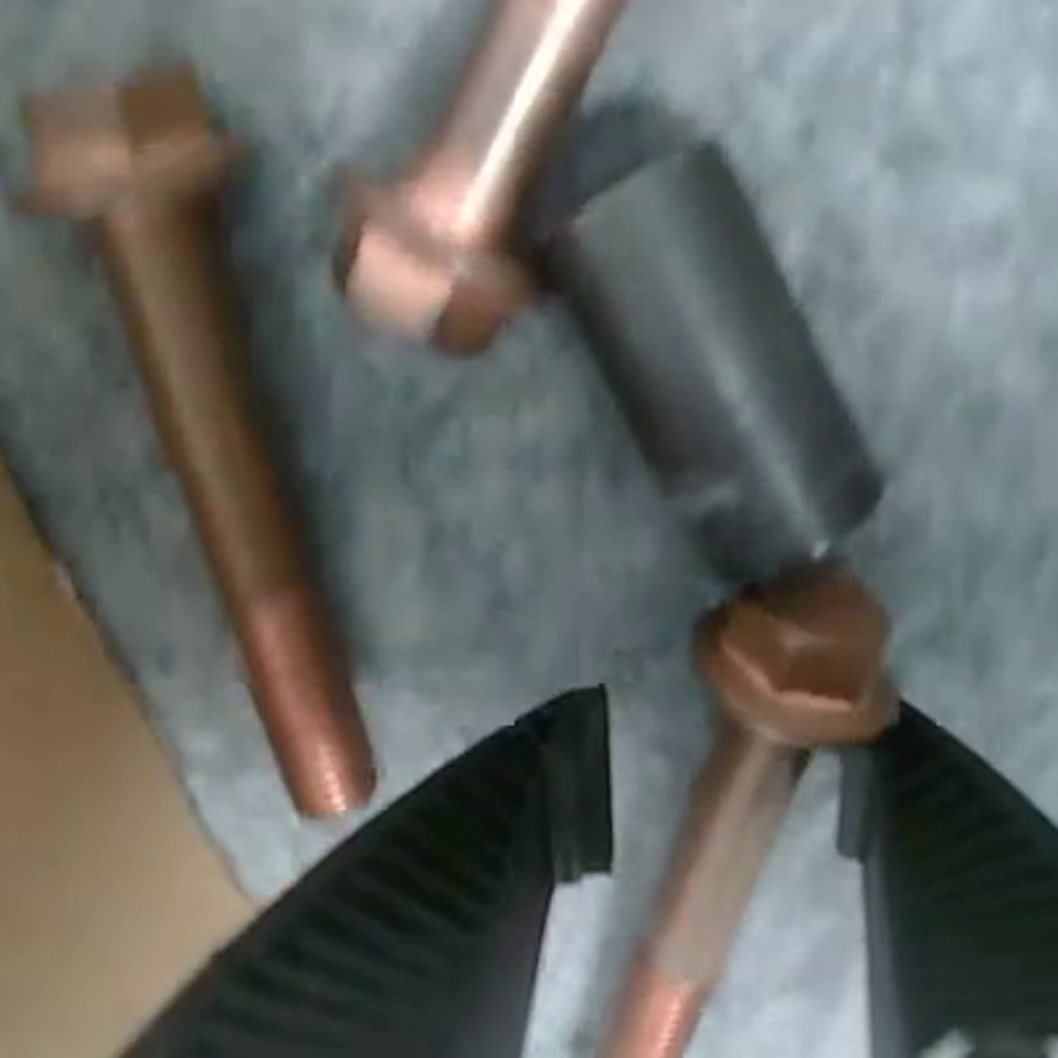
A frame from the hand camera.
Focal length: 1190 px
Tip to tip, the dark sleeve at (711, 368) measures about 1.4 inches.
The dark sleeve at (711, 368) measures 0.7 inches across.
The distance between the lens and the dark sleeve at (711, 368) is 3.8 inches.
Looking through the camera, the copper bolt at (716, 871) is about 4.8 inches away.
